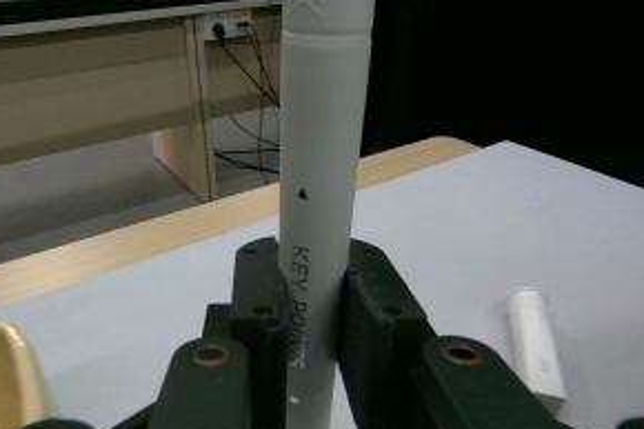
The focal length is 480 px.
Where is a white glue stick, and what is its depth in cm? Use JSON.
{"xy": [529, 323], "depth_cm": 30.7}
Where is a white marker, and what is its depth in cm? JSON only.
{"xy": [327, 3], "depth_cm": 6.8}
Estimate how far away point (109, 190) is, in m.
2.061
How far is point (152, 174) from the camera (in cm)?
217.8
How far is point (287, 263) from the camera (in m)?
0.091
